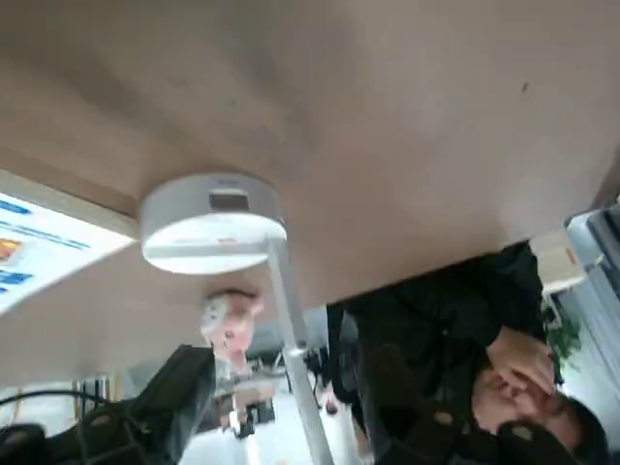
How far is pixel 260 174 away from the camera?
0.296 meters

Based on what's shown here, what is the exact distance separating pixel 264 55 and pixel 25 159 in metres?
0.160

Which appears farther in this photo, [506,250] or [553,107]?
[506,250]

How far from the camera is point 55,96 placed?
19.2cm

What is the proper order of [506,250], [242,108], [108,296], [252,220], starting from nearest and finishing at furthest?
[242,108], [252,220], [108,296], [506,250]

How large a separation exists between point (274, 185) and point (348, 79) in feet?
0.379

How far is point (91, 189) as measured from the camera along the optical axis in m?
0.266

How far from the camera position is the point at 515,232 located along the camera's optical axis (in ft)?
1.922

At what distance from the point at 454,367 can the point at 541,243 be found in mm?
1628

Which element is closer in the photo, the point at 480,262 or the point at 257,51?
the point at 257,51

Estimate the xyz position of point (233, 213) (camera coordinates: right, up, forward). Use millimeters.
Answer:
(-56, 16, 268)

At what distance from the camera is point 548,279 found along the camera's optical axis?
1.978m

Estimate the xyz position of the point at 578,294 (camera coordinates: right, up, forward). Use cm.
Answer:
(366.5, -79.4, 512.0)

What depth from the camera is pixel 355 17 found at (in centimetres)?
18.8

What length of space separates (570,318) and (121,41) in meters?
6.514

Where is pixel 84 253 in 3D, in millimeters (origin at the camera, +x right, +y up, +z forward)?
(-192, -14, 313)

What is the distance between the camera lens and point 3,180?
22.7cm

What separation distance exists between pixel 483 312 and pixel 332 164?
2.068 ft

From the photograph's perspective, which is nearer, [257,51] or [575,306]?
[257,51]

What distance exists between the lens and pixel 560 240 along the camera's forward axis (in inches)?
80.74

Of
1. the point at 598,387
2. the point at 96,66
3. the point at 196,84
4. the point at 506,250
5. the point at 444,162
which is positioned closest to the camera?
the point at 96,66

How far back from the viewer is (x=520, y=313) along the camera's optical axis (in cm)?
90.1

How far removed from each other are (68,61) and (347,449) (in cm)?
597.1
